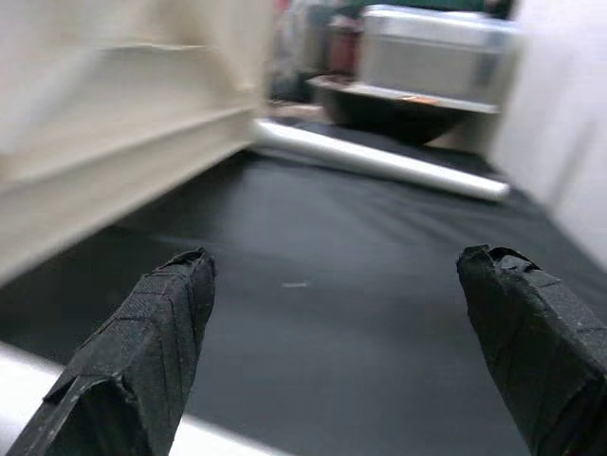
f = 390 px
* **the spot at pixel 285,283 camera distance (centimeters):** 29
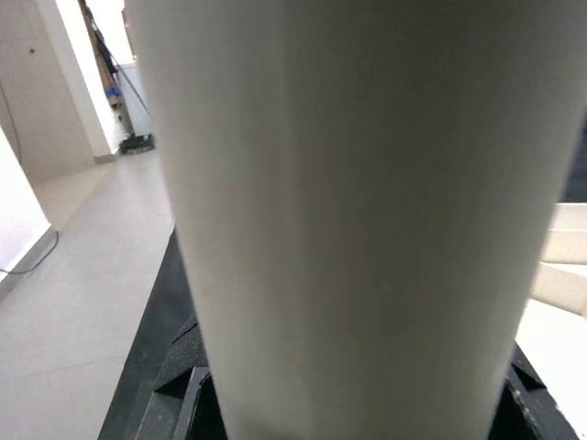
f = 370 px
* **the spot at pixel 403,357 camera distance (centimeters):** 5
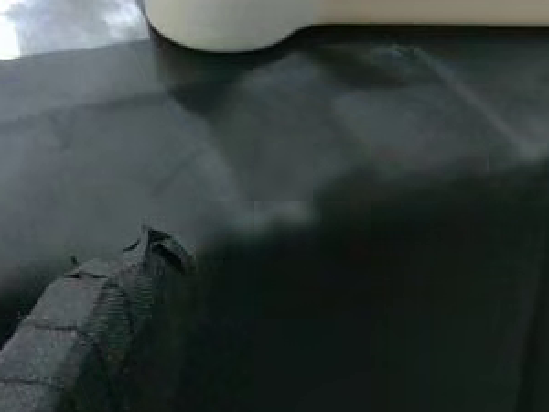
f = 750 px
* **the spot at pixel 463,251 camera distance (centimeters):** 19
